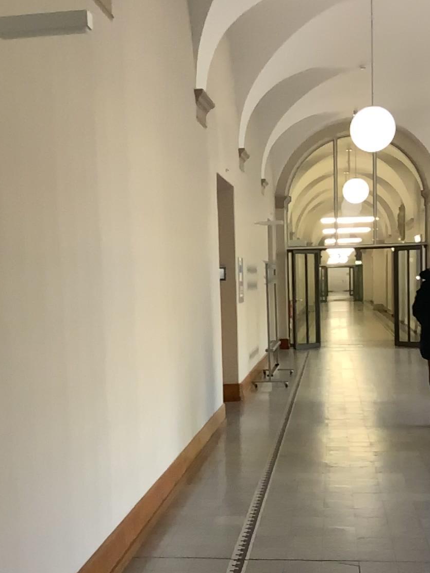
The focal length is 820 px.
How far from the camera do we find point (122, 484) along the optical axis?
473 cm

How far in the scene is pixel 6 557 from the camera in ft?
9.61

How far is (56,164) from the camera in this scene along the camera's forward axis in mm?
3634

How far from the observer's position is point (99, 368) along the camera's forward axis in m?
4.24

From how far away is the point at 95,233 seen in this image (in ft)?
13.9

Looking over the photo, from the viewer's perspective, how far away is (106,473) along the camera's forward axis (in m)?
4.37
